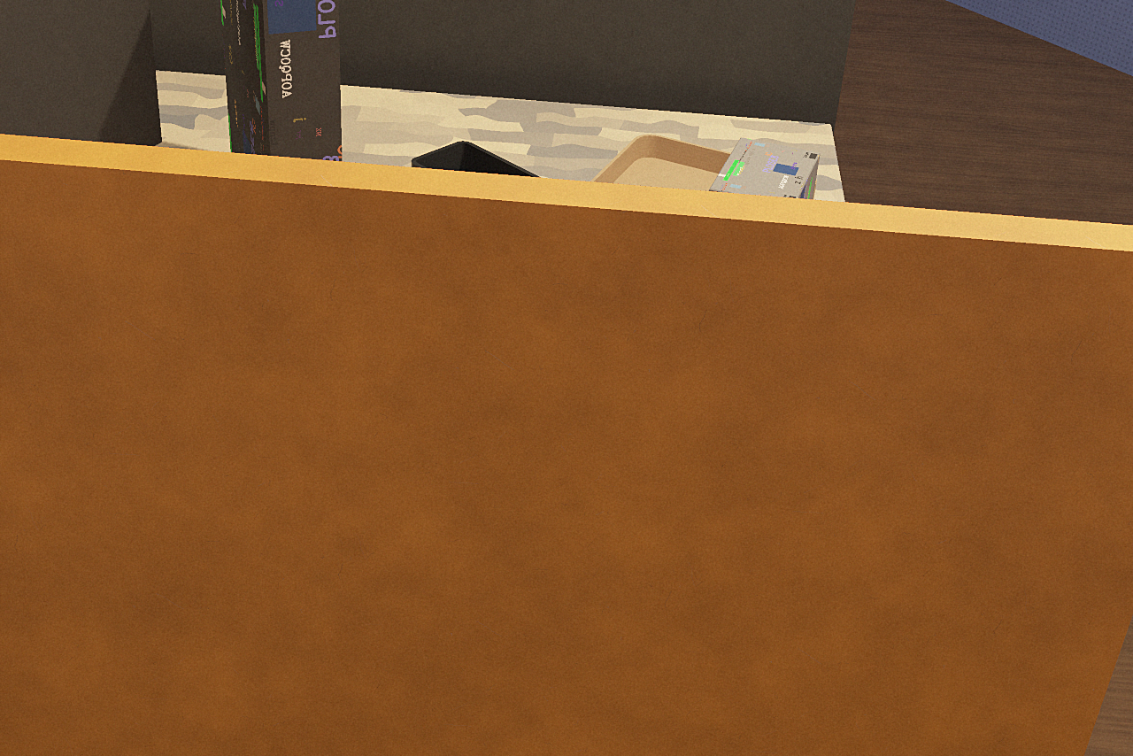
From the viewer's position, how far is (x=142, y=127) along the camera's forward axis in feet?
4.194

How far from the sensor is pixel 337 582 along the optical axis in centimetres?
66.3

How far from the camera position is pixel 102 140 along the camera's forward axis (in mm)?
1239

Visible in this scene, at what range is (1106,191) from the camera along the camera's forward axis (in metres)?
3.582

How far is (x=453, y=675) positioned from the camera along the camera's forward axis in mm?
689

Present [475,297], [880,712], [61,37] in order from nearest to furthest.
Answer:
[475,297] → [880,712] → [61,37]

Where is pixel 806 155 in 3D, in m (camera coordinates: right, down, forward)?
(0.177, -0.164, 1.161)

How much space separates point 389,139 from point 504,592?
927 mm

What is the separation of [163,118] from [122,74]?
0.295 metres

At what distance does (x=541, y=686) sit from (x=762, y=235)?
9.45 inches

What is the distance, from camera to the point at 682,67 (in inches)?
64.13

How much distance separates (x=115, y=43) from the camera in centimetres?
121.9

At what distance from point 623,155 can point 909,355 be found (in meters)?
0.910

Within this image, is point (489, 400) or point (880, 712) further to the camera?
point (880, 712)

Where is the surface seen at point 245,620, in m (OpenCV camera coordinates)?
(-0.138, 0.104, 0.678)

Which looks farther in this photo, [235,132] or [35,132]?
[235,132]

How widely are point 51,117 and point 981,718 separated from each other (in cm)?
82.6

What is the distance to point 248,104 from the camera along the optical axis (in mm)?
1297

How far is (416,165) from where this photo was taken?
4.498 ft

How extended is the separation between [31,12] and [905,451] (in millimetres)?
788

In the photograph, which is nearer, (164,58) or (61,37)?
(61,37)

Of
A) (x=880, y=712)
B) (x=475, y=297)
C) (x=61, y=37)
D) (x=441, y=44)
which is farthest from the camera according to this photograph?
(x=441, y=44)

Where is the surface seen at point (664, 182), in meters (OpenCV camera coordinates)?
(0.091, -0.181, 1.469)
